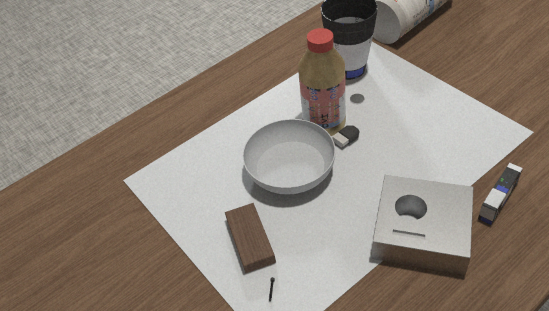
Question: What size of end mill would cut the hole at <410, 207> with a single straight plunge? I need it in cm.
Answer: 3 cm

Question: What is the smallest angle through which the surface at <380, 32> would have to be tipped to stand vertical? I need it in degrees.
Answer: 0°

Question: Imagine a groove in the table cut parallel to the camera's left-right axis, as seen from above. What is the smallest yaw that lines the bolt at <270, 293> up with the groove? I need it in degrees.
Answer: 84°

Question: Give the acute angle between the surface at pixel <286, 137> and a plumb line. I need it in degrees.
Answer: 42°

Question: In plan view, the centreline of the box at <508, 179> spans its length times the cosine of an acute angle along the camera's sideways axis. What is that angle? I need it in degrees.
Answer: 52°

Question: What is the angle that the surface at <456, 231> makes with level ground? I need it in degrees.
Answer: 0°

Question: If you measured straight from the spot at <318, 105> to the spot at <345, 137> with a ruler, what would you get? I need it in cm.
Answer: 6 cm

